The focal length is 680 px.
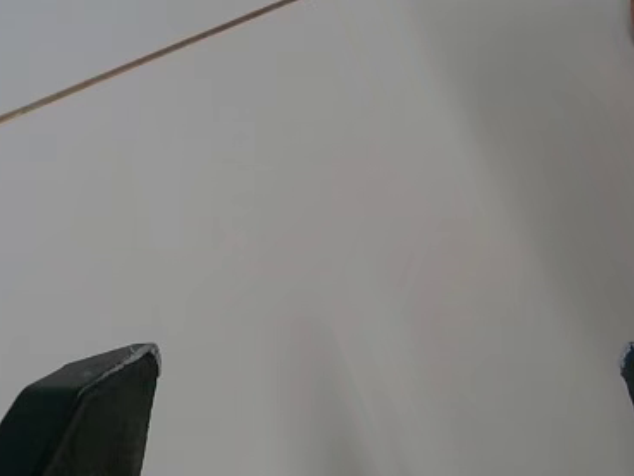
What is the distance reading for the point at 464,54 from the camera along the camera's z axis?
0.234 metres

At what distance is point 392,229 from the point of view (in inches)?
7.95

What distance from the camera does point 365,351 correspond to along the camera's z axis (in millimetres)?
182

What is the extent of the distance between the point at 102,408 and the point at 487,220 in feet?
0.472

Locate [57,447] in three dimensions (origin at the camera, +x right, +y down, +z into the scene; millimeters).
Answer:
(-25, 21, 65)

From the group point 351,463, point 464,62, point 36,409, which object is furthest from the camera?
point 464,62

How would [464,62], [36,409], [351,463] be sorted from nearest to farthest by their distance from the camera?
[36,409] → [351,463] → [464,62]

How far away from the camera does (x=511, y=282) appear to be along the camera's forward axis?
0.184 m

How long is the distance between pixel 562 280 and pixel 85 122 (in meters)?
0.179

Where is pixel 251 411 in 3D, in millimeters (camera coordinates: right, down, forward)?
(-18, 47, 180)

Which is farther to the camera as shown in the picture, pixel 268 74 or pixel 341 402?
pixel 268 74

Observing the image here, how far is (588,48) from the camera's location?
0.224 metres

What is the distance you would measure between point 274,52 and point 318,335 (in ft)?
0.388

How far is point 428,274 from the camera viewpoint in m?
0.191

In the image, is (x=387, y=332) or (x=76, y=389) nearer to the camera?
(x=76, y=389)

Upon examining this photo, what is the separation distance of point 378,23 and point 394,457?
15.9 centimetres

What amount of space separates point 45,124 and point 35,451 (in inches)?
8.70

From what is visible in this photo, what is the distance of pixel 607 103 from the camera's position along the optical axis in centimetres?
21.1

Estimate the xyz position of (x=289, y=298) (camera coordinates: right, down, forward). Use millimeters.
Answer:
(-8, 18, 196)

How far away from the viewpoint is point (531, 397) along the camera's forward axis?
16.4 centimetres

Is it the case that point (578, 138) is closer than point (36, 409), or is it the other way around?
point (36, 409)

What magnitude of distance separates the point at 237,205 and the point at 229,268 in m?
0.024

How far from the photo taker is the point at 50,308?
0.701 feet
